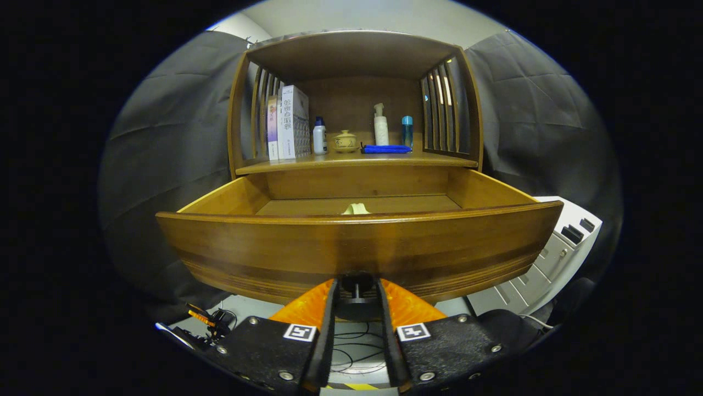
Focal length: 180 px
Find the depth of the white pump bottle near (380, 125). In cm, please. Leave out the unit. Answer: 52.8
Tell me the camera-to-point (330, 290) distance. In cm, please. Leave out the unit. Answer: 11.8
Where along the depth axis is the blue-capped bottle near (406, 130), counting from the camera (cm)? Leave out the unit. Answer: 52.5
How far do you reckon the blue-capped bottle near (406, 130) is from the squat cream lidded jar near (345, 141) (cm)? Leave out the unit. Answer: 20.5
